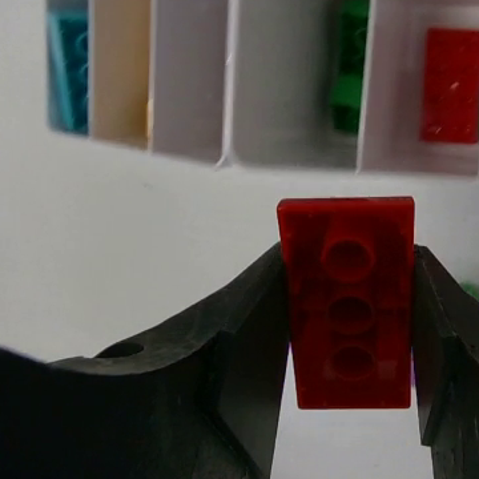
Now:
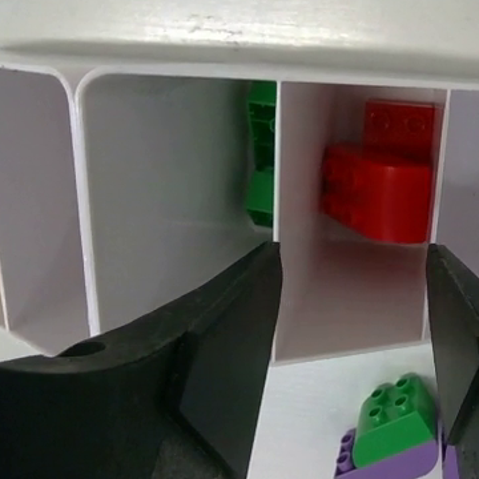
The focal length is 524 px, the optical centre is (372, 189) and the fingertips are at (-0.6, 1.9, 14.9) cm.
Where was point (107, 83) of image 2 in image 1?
out of view
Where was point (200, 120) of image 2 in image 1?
[307, 8]
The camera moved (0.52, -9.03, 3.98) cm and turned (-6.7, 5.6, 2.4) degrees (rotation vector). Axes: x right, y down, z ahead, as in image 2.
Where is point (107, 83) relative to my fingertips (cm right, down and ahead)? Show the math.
Same point in image 1: out of view, so can't triangulate
Depth by eye: about 13.9 cm
Right of the camera = (x - centre x) * depth / focal length = (107 - 372) * 13.9 / 524 = -7.0 cm
Down from the camera = (y - centre y) * depth / focal length = (83 - 189) * 13.9 / 524 = -2.8 cm
Offset = (right, down, depth) - fingertips = (-7.0, -2.8, 13.9) - (-0.6, 1.9, 14.9) = (-6.4, -4.7, -1.0) cm
Between the fingers? no
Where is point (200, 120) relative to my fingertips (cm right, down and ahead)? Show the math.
Same point in image 1: (307, 8)
Lens distortion: small
With the camera's turn undone = (307, 8) rotated by (6.7, -5.6, -2.4) degrees = (240, -64)
Disparity in y = -64 - 120 = -184 px
Pixels from centre = -64 - 189 = -253 px
Depth = (focal length * move down - pixels from centre * move ahead) / disparity = (524 * (-9.03) - (-253) * 3.98) / (-184) = (-4731.72 - (-1006.94)) / (-184) = -3724.78 / (-184) = 20.2 cm
Right of the camera = (x - centre x) * depth / focal length = (200 - 372) * 20.2 / 524 = -6.6 cm
Down from the camera = (y - centre y) * depth / focal length = (120 - 189) * 20.2 / 524 = -2.7 cm
Offset = (right, down, depth) - fingertips = (-6.6, -2.7, 20.2) - (-0.6, 1.9, 14.9) = (-6.0, -4.6, 5.3) cm
Between the fingers? no
